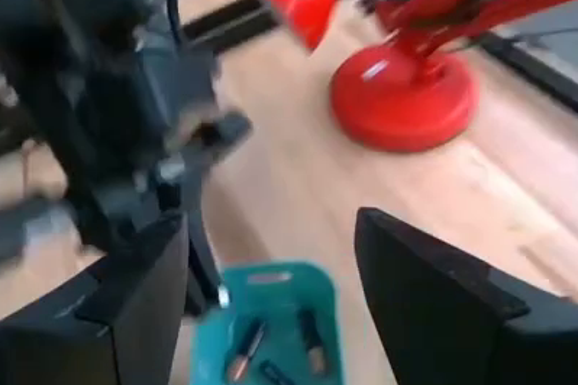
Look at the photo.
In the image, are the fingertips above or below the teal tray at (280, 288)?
The fingertips appear above the teal tray at (280, 288) in the image.

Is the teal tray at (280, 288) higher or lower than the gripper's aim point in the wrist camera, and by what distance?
Viewed through the wrist-mounted camera, the teal tray is displaced vertically from the gripper's boresight by 7.0 inches down.

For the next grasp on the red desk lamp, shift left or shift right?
With the gripper as reference, the red desk lamp sits to the right.

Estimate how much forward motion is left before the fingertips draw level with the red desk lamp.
To be level with the red desk lamp, the gripper must still advance 14.9 inches.

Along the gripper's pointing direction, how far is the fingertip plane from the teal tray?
Depth-wise, along the approach, the teal tray lies in front of the fingers by 8.4 inches.

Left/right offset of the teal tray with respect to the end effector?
In the left-right direction, the teal tray is displaced from the claw by 1.0 inches to the right.

